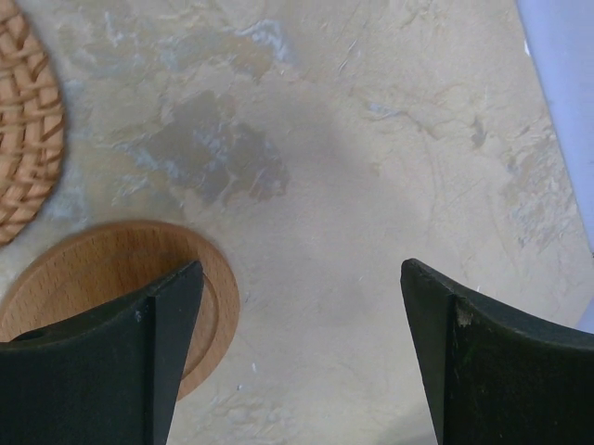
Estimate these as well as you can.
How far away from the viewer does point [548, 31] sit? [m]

0.250

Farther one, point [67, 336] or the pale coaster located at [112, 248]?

pale coaster located at [112, 248]

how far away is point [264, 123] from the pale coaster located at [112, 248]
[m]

0.079

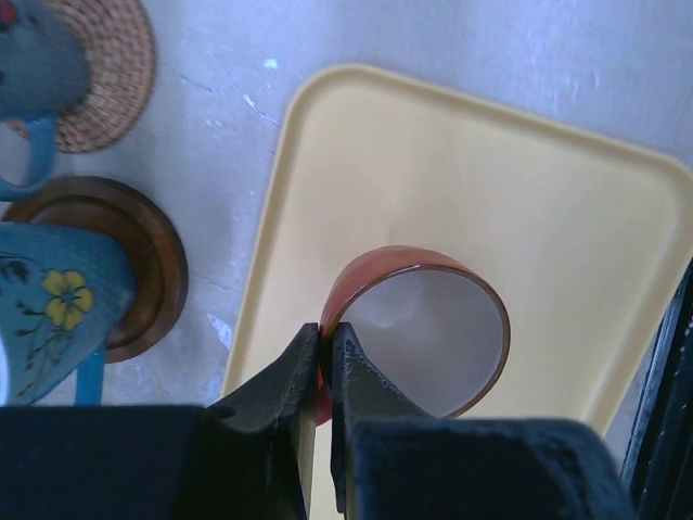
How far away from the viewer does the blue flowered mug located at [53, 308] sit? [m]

0.158

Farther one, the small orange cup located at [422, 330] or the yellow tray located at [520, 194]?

yellow tray

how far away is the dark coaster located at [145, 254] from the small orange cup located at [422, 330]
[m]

0.158

